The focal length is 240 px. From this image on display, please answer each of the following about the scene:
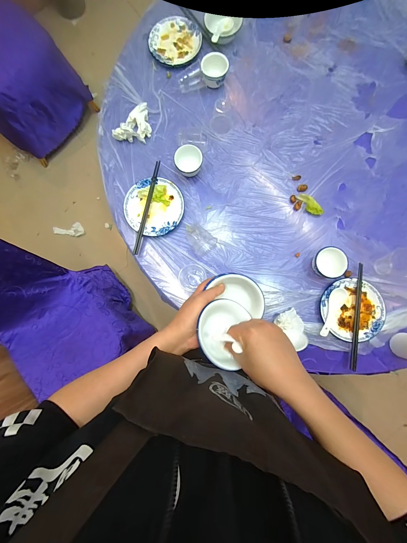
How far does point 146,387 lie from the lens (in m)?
0.236

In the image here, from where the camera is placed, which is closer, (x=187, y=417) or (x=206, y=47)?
(x=187, y=417)

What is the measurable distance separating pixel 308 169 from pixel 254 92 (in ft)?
0.875

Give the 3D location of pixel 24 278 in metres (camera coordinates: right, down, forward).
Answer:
(-0.656, 0.024, 0.866)

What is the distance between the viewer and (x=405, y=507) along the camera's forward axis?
244 mm

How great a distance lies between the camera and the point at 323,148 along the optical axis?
2.109 ft

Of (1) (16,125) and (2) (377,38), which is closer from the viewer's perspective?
(2) (377,38)

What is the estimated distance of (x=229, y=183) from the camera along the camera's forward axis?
648 millimetres

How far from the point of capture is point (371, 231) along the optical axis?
63.2cm

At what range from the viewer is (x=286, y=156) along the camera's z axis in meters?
0.647

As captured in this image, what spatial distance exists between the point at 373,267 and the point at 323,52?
620mm

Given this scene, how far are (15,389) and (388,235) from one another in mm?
1497

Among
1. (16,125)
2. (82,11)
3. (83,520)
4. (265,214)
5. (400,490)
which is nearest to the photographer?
(83,520)

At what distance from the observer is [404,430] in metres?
1.184

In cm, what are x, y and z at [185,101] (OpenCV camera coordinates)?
(-5.1, -47.7, 66.1)

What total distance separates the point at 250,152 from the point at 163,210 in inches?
11.32

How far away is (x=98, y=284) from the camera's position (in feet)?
3.499

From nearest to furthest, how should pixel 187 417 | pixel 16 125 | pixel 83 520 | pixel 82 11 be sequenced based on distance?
pixel 83 520, pixel 187 417, pixel 16 125, pixel 82 11

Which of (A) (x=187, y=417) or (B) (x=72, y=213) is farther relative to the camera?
(B) (x=72, y=213)

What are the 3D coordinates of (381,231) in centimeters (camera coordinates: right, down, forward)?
(47.4, -10.6, 63.1)

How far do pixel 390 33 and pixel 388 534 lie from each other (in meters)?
1.063

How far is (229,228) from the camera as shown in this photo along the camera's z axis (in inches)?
25.14

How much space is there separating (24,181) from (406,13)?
1874 mm
